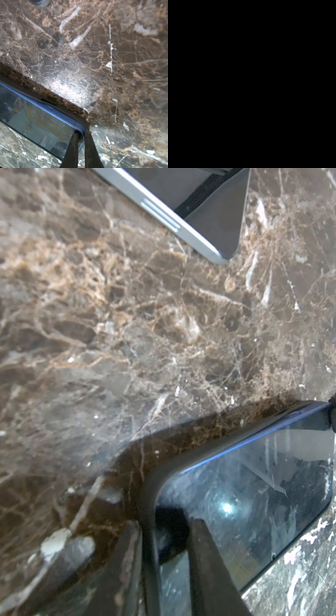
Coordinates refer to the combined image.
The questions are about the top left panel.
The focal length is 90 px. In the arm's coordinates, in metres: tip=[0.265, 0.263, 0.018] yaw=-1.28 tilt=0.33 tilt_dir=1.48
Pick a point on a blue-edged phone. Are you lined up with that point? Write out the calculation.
Blue-edged phone: at (34, 116)
Spot straight below the gripper: (84, 125)
Offset right in the picture ≈ -0.061 m
Offset up in the picture ≈ 0.004 m
Picture right, in the arm's axes = (cos(yaw), sin(yaw)) = (cos(-1.28), sin(-1.28)) = (0.287, -0.958)
Picture up, in the arm's axes = (-sin(yaw), cos(yaw)) = (0.958, 0.287)
Move = offset right × picture right + offset up × picture up = -0.061 × (0.287, -0.958) + 0.004 × (0.958, 0.287) = (-0.014, 0.060) m
Target = tip + move = (0.265, 0.263) + (-0.014, 0.060) = (0.251, 0.323) m
Length of the move = √((-0.014)² + 0.060²) = 0.062 m
Lined up (within 0.02 m)? 0.062 ≥ 0.02, so no
